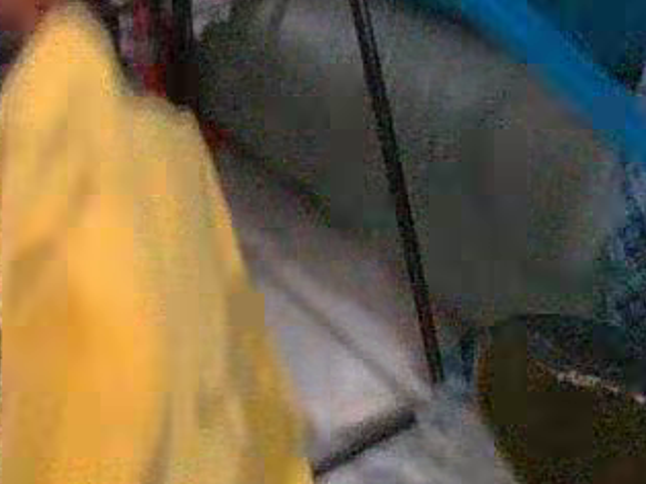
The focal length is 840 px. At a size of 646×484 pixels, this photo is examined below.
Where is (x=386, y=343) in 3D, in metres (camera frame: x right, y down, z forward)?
(0.083, 0.136, 1.122)

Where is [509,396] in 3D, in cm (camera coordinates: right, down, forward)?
(2.0, 1.7, 9.4)

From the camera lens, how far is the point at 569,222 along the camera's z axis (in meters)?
0.87

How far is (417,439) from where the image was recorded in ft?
3.34

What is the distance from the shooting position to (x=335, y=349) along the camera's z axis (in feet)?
3.67

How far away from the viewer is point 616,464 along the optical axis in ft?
0.26

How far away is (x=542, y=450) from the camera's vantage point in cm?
9.0

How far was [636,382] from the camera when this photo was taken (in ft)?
0.25

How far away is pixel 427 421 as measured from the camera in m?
1.03

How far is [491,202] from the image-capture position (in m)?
0.93

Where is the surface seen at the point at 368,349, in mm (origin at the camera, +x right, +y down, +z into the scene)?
(59, 144, 1117)

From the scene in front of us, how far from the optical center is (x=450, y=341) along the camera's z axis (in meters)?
1.12
